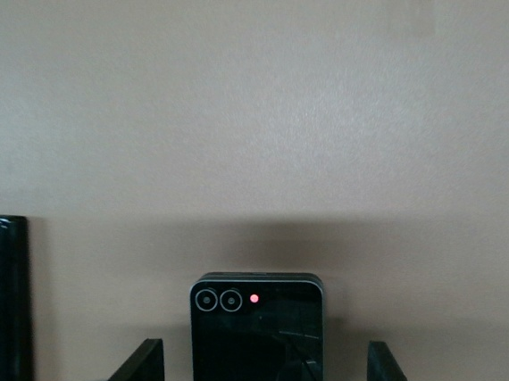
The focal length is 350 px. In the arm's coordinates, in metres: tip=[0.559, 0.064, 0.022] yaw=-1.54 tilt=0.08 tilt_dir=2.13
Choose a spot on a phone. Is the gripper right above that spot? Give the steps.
Phone: pixel (256, 323)
Where the gripper would land: (268, 342)
Error right in the image ≈ -0.006 m
Error up in the image ≈ 0.009 m
Image right, in the arm's axes = (cos(yaw), sin(yaw)) = (cos(-1.54), sin(-1.54)) = (0.031, -1.000)
Image up, in the arm's axes = (-sin(yaw), cos(yaw)) = (1.000, 0.031)
Move = error right × image right + error up × image up = -0.006 × (0.031, -1.000) + 0.009 × (1.000, 0.031) = (0.009, 0.006) m
Goal = tip + move = (0.559, 0.064) + (0.009, 0.006) = (0.568, 0.070) m
Distance to move = √(0.009² + 0.006²) = 0.011 m
Lined up (within 0.02 m)? 0.011 < 0.02, so yes
